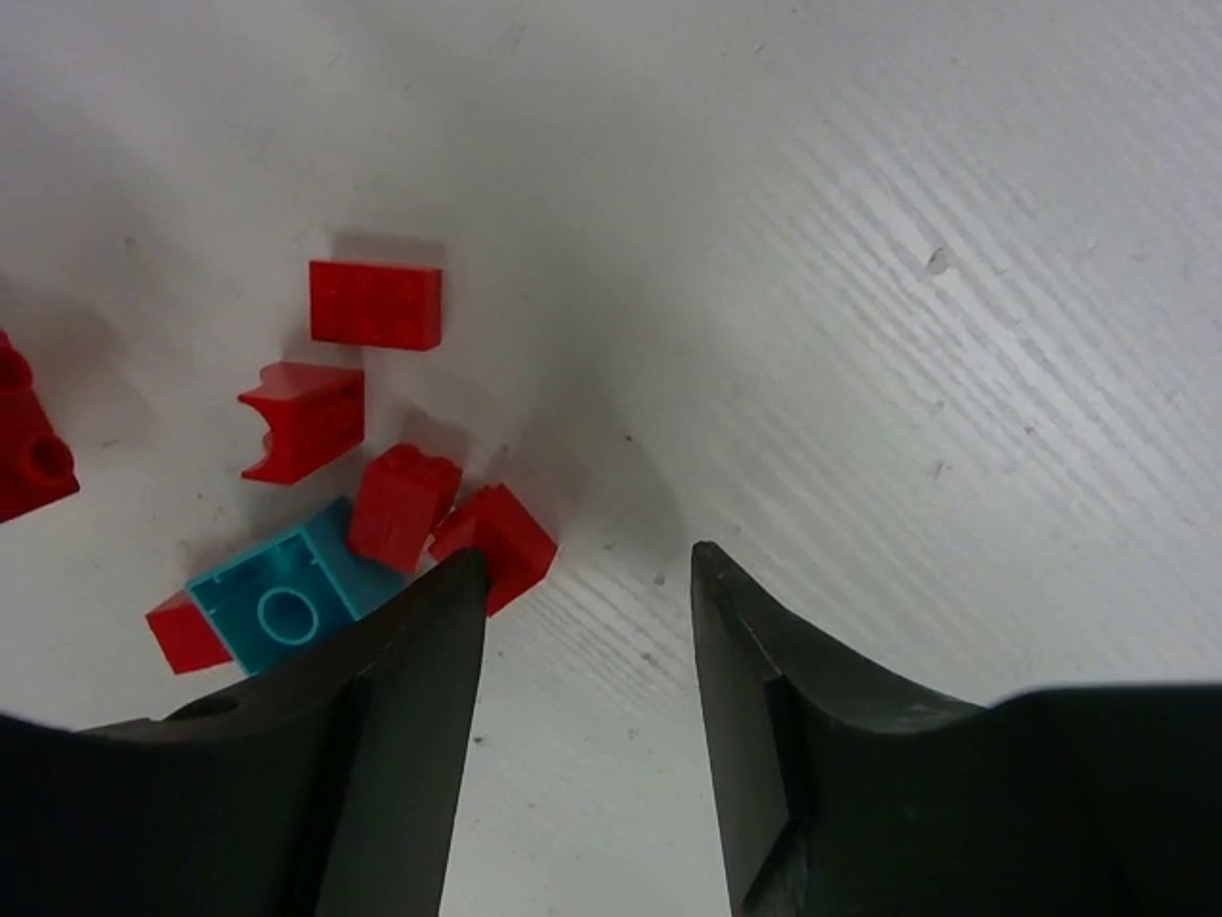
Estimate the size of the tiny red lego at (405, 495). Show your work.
Actual size ≈ 2.3 cm
Endpoints: (379, 560), (422, 454)
Apparent size = sqrt((422 - 379)^2 + (560 - 454)^2) = 114 px
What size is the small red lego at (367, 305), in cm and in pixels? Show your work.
Actual size ≈ 2.5 cm
Endpoints: (311, 302), (439, 309)
Apparent size = sqrt((439 - 311)^2 + (309 - 302)^2) = 128 px
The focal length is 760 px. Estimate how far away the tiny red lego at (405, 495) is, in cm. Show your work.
Distance = focal length * actual size / apparent size = 760 * 2.3 / 114 = 15.3 cm
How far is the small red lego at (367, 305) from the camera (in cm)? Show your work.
Distance = focal length * actual size / apparent size = 760 * 2.5 / 128 = 14.8 cm
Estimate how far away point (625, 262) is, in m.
0.15
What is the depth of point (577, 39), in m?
0.14
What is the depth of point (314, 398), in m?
0.14
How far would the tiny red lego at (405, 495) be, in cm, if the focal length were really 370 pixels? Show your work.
Distance = focal length * actual size / apparent size = 370 * 2.3 / 114 = 7.5 cm
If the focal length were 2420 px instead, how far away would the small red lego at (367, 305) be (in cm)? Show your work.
Distance = focal length * actual size / apparent size = 2420 * 2.5 / 128 = 47.3 cm
